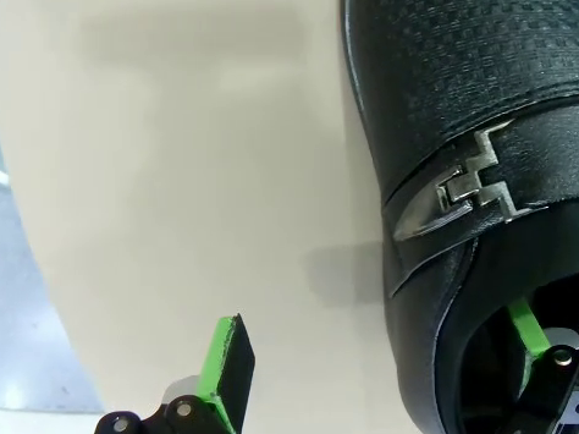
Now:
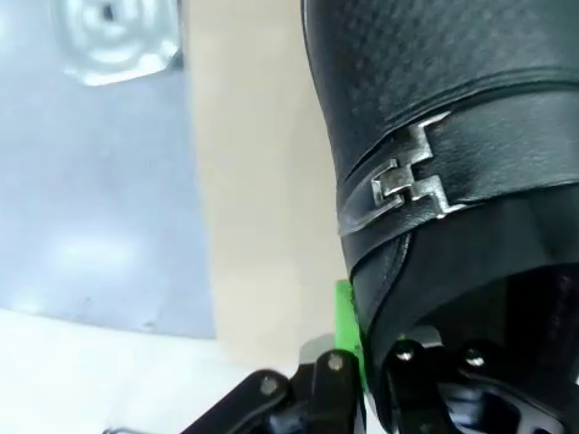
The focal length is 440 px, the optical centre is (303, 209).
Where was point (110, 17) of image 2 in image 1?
hidden
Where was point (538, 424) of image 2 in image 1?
on the gripper
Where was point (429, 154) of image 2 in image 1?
moved
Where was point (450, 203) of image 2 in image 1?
moved
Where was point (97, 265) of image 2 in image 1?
[63, 354]
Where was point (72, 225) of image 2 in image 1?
[30, 318]
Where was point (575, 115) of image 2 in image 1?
moved
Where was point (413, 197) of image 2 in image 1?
moved
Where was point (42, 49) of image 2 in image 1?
out of view
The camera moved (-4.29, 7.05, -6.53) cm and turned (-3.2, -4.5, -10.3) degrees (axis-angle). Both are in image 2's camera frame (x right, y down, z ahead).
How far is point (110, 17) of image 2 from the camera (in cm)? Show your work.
Same point in image 1: hidden, so can't triangulate
Depth ≈ 69.0 cm
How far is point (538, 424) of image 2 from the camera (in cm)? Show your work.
Same point in image 1: it moves with the camera, so can't triangulate
Depth ≈ 8.3 cm
